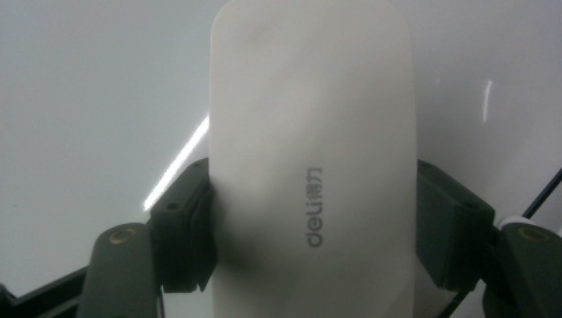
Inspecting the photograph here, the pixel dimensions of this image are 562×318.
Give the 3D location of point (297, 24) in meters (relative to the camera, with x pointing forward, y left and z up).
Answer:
(0.085, -0.005, 0.040)

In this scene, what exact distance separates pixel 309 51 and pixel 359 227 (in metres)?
0.054

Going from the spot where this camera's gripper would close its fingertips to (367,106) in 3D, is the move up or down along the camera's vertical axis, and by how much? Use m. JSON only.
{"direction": "up", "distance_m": 0.023}

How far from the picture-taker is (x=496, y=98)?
0.362ft

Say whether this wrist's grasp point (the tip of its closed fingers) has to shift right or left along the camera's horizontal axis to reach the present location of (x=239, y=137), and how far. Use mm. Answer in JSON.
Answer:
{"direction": "left", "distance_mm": 22}

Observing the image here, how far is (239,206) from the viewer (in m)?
0.085

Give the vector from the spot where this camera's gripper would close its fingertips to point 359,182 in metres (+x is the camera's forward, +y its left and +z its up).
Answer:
(-0.029, -0.014, 0.001)

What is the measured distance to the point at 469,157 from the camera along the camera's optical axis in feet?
0.365

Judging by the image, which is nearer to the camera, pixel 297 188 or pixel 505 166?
pixel 297 188

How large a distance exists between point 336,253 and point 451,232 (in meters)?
0.031

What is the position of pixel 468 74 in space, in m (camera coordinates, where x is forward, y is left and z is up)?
(0.109, -0.072, 0.032)

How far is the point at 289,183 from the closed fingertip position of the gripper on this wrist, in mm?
29

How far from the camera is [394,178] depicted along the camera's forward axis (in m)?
0.085

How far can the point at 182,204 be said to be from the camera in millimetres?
71

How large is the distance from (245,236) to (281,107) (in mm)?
40

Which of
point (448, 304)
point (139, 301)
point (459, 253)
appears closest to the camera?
point (139, 301)

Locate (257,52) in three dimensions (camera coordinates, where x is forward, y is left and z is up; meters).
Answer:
(0.085, 0.007, 0.032)

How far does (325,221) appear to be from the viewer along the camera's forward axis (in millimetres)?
85

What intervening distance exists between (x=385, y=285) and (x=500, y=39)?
0.334 feet

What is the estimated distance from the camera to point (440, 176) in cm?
8.3

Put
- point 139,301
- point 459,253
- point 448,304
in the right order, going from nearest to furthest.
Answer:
point 139,301 < point 459,253 < point 448,304

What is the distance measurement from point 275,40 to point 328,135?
0.032 meters

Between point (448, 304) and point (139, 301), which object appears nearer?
point (139, 301)

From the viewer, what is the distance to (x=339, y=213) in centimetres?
8.5

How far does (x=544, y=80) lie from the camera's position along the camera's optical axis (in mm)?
111

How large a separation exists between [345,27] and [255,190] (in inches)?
2.17

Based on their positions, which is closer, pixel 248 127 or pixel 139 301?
pixel 139 301
